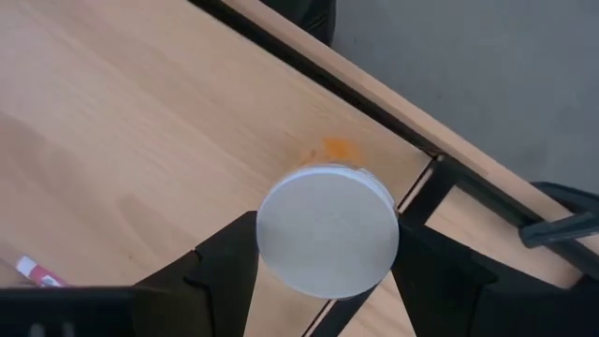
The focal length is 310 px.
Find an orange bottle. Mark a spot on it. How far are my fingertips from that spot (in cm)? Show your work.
Where the fingertips would meet: pixel (326, 222), depth ~ 10.9 cm
Orange bottle: pixel (328, 230), depth ~ 9.5 cm
Forward = object depth - fingertip depth = 9.5 - 10.9 = -1.4 cm
Right of the fingertips ~ -0.1 cm
Down from the fingertips ~ 0.0 cm
Total distance = sqrt(forward**2 + right**2 + down**2) = sqrt((-1.4)**2 + (-0.1)**2 + 0.0**2) = 1.4 cm
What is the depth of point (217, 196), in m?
0.184
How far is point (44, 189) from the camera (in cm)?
19.7
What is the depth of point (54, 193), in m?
0.197
